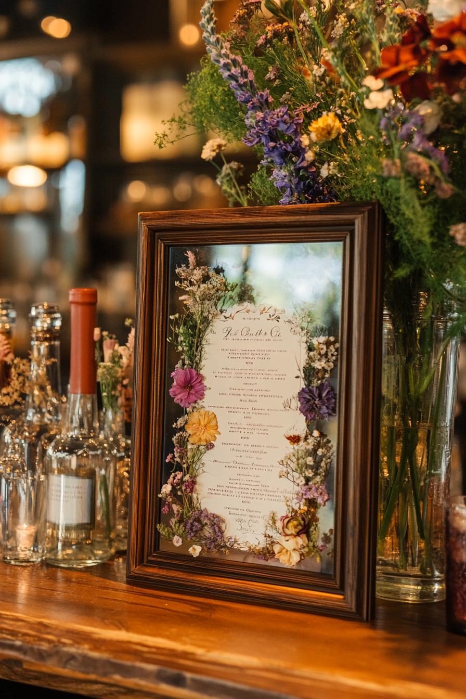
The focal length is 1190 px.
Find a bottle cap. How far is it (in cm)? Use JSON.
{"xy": [83, 340], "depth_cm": 109.0}
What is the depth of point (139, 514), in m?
1.029
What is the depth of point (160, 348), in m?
1.037
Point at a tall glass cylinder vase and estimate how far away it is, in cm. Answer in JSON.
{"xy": [416, 451], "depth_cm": 100.8}
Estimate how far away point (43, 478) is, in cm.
110.6
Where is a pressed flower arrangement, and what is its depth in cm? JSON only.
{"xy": [205, 430], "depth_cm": 101.9}
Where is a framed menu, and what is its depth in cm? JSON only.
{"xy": [259, 405], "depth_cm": 99.7}
